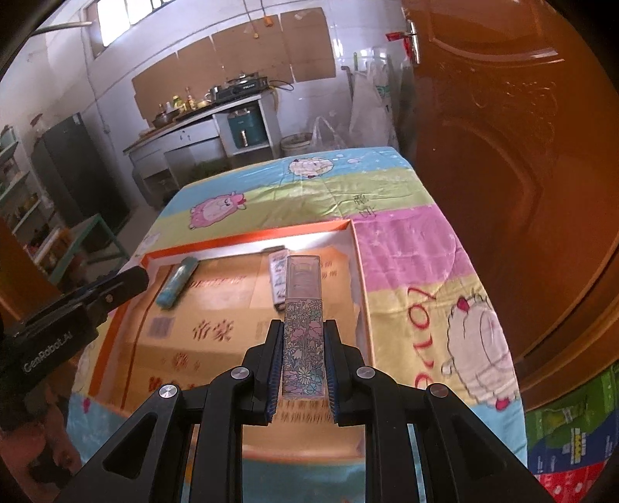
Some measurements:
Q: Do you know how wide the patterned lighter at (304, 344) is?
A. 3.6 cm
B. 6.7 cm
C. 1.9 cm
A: C
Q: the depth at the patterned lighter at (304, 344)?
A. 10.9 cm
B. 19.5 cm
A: A
